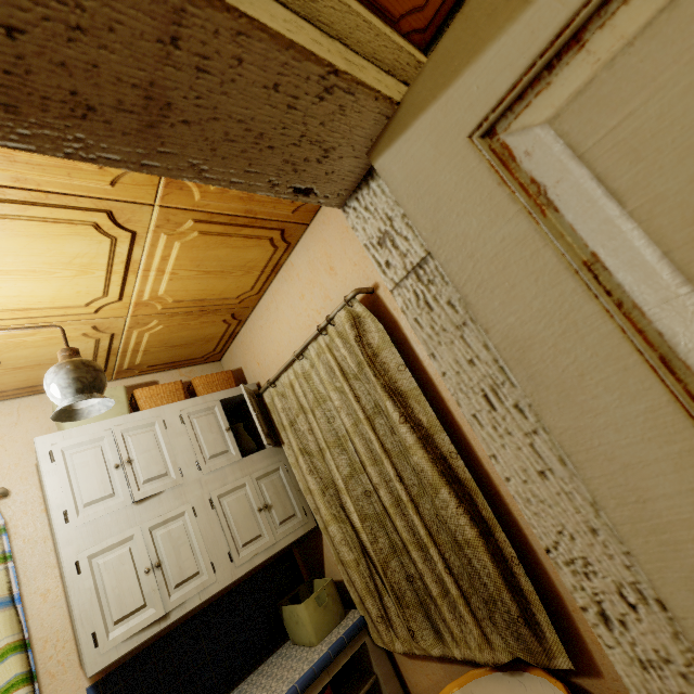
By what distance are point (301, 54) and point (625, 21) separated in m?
0.37

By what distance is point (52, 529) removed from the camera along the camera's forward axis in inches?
71.8

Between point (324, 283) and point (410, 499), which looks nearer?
point (410, 499)

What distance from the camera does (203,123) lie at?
45cm

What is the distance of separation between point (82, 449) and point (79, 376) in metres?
0.82

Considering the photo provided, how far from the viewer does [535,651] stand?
1357mm

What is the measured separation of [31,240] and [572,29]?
69.0 inches

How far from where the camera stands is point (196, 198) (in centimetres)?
153

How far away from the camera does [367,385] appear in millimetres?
1736

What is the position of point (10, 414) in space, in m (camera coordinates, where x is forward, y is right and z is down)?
(2.14, -2.08, 0.42)

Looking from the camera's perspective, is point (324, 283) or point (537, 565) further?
point (324, 283)

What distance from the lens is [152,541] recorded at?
1.82 m

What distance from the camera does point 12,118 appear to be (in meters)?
0.36

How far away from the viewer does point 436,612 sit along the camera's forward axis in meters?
1.67

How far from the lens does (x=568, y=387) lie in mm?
462

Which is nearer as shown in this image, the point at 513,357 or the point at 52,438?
the point at 513,357

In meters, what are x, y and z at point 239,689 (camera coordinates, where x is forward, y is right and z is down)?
(1.98, -0.62, 1.95)

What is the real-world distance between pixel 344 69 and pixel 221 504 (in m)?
2.25

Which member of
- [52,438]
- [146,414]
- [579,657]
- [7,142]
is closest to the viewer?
[7,142]

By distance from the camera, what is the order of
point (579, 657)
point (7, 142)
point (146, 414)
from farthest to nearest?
point (146, 414) > point (579, 657) > point (7, 142)

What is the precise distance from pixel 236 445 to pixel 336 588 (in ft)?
3.97

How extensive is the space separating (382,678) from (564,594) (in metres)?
1.30

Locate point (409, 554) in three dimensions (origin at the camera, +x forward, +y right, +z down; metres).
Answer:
(1.73, 0.31, 1.04)
